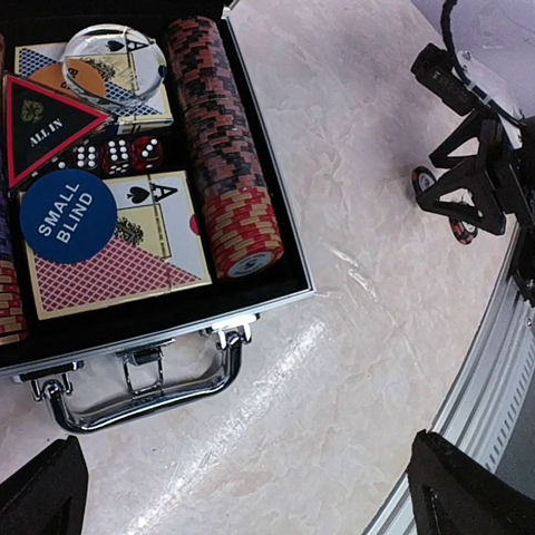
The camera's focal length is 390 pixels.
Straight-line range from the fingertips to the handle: 11.5 cm.
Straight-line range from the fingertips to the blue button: 14.0 cm.
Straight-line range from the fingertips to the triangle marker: 17.4 cm.
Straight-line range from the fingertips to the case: 11.1 cm.
